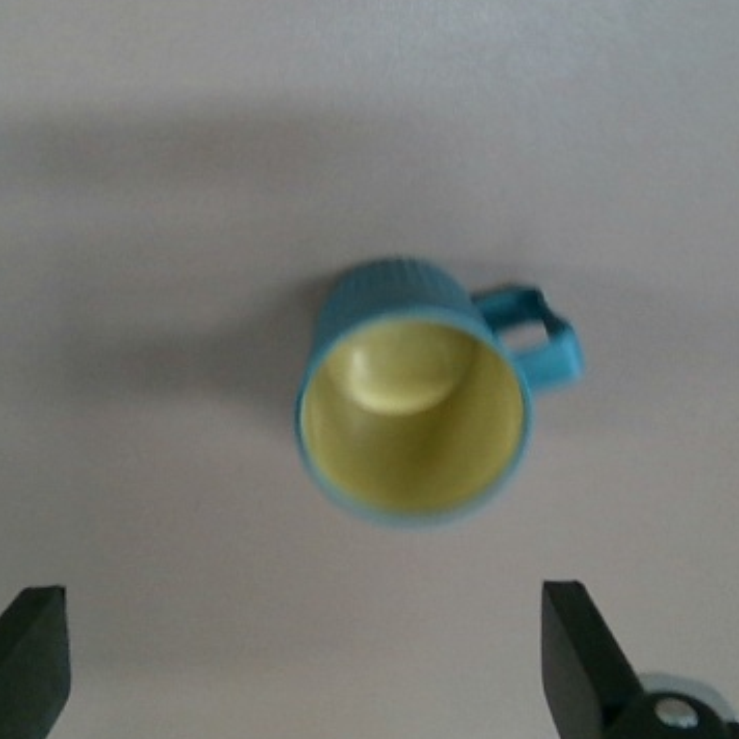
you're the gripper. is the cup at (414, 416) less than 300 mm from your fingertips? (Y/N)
Y.
